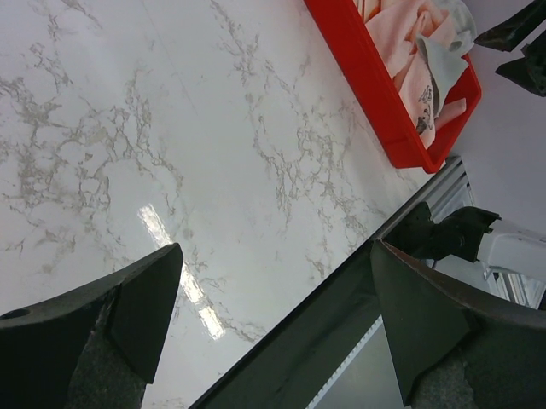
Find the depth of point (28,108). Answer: Approximately 0.296 m
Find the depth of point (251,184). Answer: Approximately 0.432 m
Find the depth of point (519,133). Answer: Approximately 0.688 m
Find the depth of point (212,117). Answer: Approximately 0.404 m
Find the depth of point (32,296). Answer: Approximately 0.290 m
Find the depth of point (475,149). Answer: Approximately 0.764 m
